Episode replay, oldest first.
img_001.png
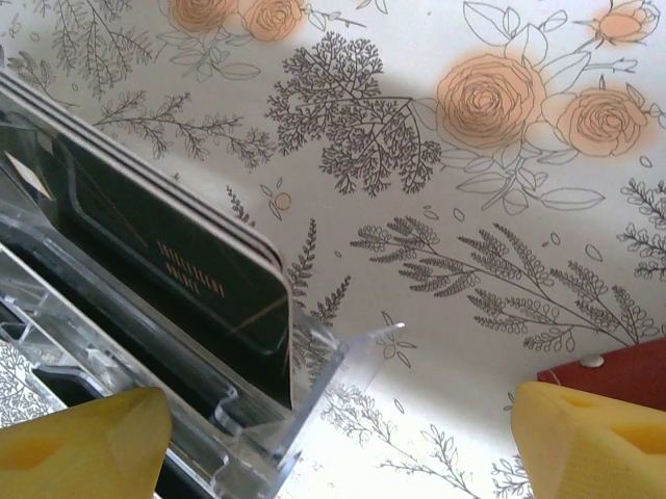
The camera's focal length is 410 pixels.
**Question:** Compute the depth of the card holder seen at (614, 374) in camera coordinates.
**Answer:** It's about 0.131 meters away.

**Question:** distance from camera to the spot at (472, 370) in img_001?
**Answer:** Around 0.145 meters.

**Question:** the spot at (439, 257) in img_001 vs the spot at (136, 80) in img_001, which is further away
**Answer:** That would be the spot at (136, 80) in img_001.

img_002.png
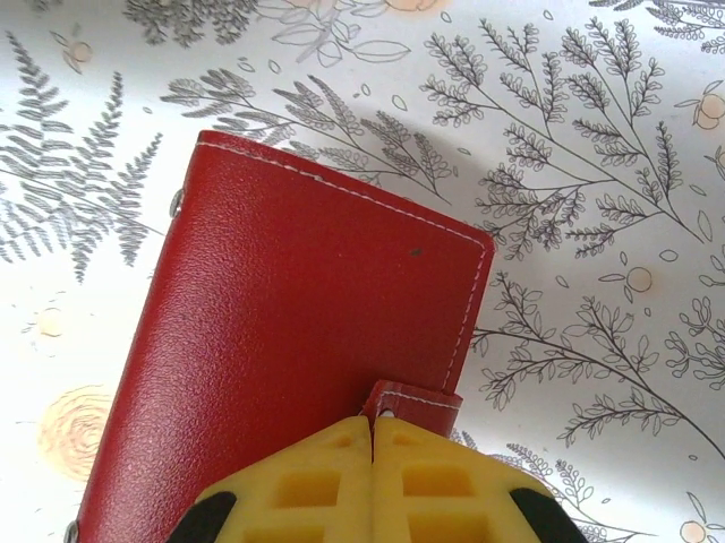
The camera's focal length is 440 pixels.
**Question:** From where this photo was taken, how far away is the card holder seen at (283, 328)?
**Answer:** Around 0.091 meters.

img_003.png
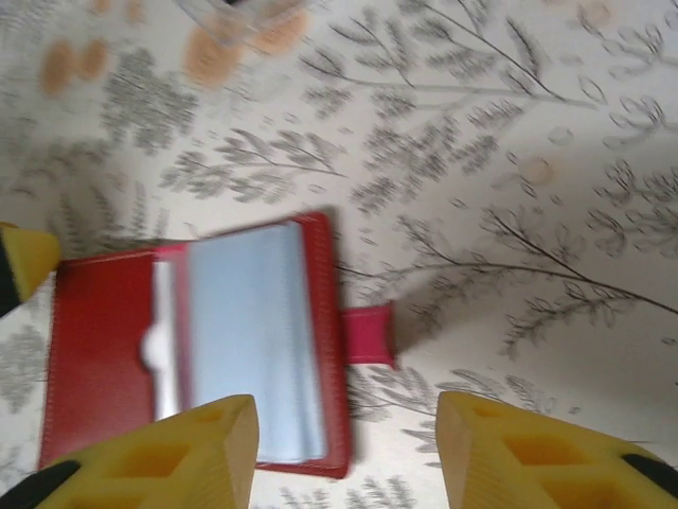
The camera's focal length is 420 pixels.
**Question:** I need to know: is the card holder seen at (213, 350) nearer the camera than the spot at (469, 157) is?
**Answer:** No

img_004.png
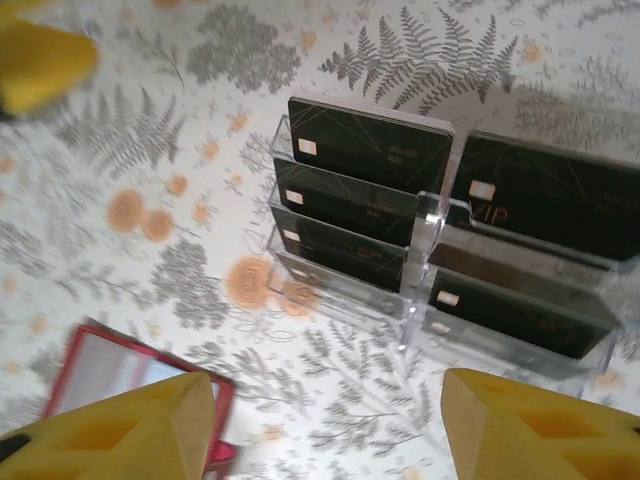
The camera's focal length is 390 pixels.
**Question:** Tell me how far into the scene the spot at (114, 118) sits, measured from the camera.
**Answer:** It's 0.387 meters away.

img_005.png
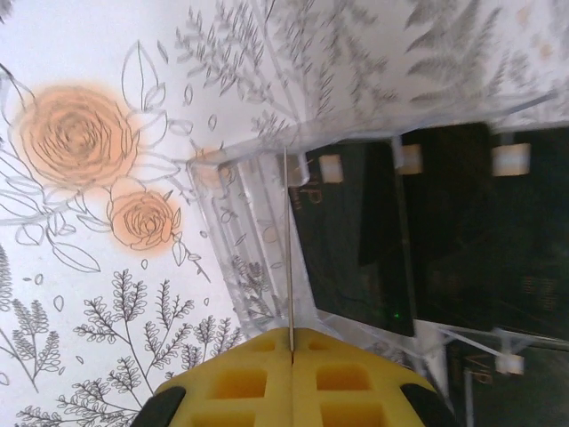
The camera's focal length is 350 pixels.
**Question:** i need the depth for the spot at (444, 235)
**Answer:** 0.124 meters, roughly.

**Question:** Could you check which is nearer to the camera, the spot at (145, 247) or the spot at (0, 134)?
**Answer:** Pretty sure it's the spot at (0, 134).

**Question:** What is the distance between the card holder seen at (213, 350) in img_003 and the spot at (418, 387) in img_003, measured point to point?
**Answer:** About 0.097 meters.

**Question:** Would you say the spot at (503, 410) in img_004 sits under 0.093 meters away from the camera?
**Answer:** Yes

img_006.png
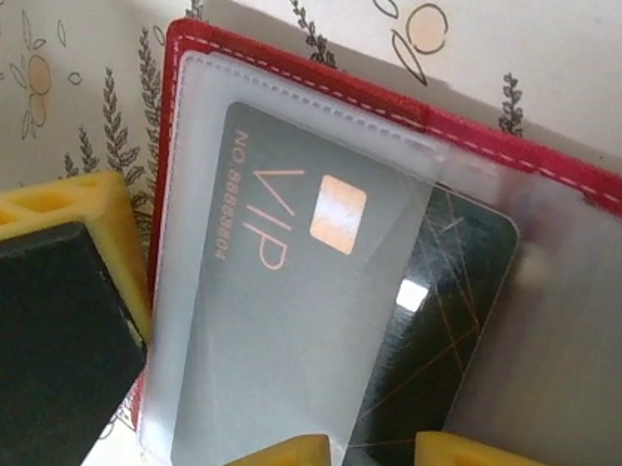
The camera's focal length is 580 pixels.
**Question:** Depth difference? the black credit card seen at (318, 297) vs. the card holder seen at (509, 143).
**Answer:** by 0.023 meters

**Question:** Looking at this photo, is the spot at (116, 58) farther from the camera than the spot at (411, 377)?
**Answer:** Yes

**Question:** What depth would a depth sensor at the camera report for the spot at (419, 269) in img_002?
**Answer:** It's 0.095 meters away.

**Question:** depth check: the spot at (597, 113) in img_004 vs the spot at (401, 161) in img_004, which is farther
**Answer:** The spot at (597, 113) in img_004 is deeper.

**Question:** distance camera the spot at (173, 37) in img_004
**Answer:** Looks like 0.392 meters.

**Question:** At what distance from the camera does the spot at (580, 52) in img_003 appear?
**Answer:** About 0.137 meters.

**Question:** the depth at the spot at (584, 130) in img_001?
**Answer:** 0.147 meters, roughly.

